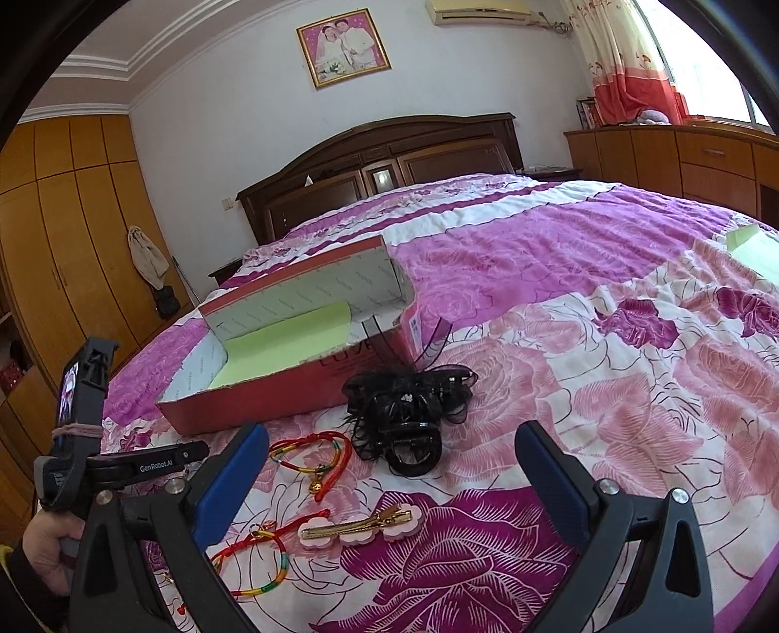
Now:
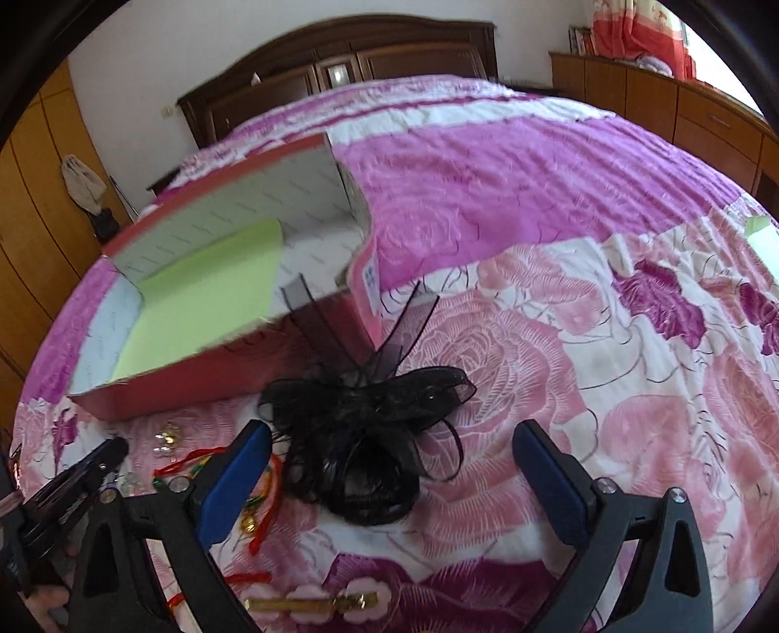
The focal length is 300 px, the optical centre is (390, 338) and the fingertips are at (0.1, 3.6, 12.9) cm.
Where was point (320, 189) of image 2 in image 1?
[378, 279]
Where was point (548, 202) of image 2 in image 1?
[545, 273]
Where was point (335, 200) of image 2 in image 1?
[390, 288]
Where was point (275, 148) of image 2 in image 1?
[336, 249]
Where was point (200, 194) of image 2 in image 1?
[287, 275]
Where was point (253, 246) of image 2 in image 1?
[327, 321]
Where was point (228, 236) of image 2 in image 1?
[308, 312]
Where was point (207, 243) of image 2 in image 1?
[289, 315]
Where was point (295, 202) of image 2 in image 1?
[360, 289]
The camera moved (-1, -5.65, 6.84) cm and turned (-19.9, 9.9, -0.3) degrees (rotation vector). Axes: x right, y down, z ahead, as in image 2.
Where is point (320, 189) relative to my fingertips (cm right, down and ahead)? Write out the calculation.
In image 1: (378, 279)
Lens distortion: too large to triangulate
Depth by eye ≈ 22.0 cm
Right of the camera ≈ -5.8 cm
Down from the camera ≈ -12.3 cm
Offset = (right, down, depth) - fingertips = (-5.8, -12.3, 22.0) - (0.1, 3.6, 12.9) = (-5.9, -15.9, 9.1) cm
Between the fingers? no
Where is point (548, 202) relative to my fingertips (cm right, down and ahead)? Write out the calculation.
In image 1: (545, 273)
Lens distortion: too large to triangulate
Depth by eye ≈ 19.9 cm
Right of the camera ≈ 12.7 cm
Down from the camera ≈ -11.0 cm
Offset = (right, down, depth) - fingertips = (12.7, -11.0, 19.9) - (0.1, 3.6, 12.9) = (12.6, -14.6, 7.0) cm
Between the fingers? no
